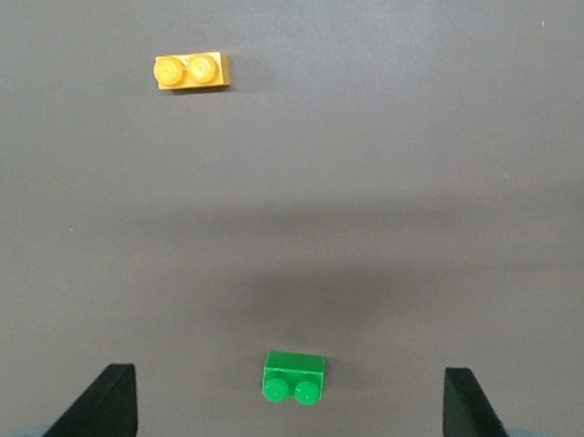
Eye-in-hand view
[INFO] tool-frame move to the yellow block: 0.13 m left, 0.14 m up and 0.35 m forward
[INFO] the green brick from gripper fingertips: 0.40 m
